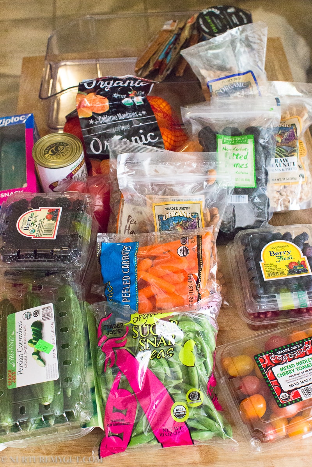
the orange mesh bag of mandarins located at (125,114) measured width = 212 millimeters
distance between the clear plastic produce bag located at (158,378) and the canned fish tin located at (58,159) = 409 millimeters
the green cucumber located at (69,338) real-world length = 153 millimeters
